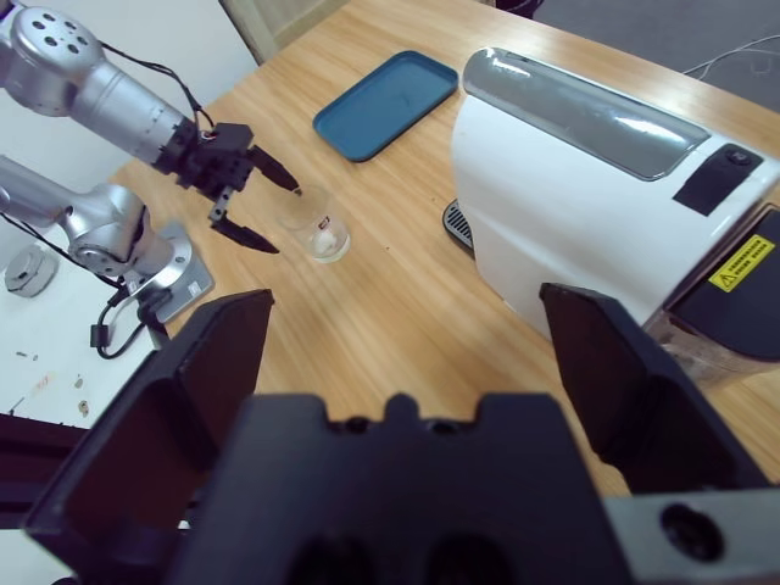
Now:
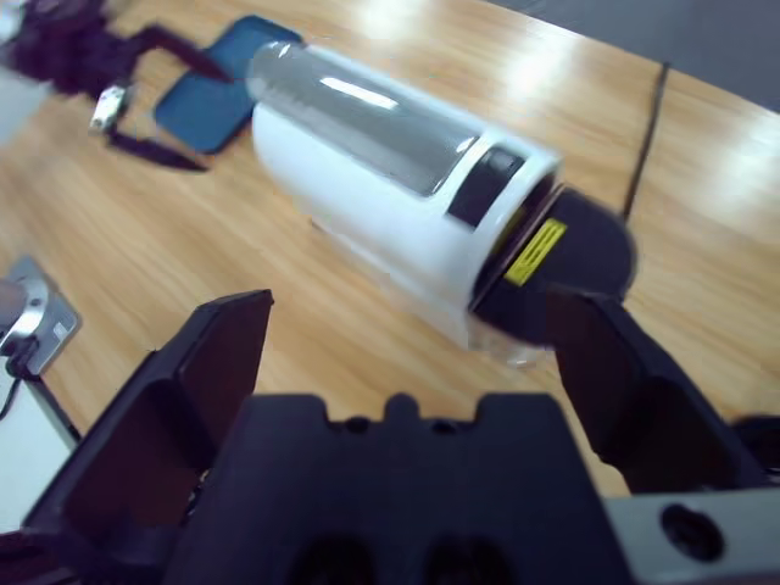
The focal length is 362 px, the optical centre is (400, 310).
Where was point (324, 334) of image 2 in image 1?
[441, 336]
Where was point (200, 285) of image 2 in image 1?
[328, 272]
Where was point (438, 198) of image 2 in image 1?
[663, 184]
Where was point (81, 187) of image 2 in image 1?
hidden
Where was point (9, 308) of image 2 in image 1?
[155, 260]
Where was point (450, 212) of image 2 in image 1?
[676, 199]
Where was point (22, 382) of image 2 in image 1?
[145, 327]
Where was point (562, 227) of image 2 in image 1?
[770, 244]
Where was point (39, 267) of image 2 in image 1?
[187, 234]
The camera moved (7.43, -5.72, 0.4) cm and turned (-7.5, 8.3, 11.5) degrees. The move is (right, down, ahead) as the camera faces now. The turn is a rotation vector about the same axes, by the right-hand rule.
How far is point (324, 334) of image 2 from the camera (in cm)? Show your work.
Match in image 1: (441, 336)
Lens distortion: small
With the camera's turn undone = (441, 336) rotated by (7.5, -8.3, -11.5) degrees = (388, 285)
Disparity in x = 388 − 324 = 64 px
Pixels from centre = 388 − 400 = -12 px
Depth = (focal length × move right − pixels from centre × move ahead) ÷ disparity = (362 × 7.43 − (-12) × 0.4) ÷ 64 = (2689.66 − (-4.8)) ÷ 64 = 2694.46 ÷ 64 = 42.1 cm
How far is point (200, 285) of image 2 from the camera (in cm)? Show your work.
Match in image 1: (328, 272)
Lens distortion: small
With the camera's turn undone = (328, 272) rotated by (7.5, -8.3, -11.5) degrees = (258, 242)
Disparity in x = 258 − 200 = 58 px
Pixels from centre = 258 − 400 = -142 px
Depth = (focal length × move right − pixels from centre × move ahead) ÷ disparity = (362 × 7.43 − (-142) × 0.4) ÷ 58 = (2689.66 − (-56.8)) ÷ 58 = 2746.46 ÷ 58 = 47.4 cm
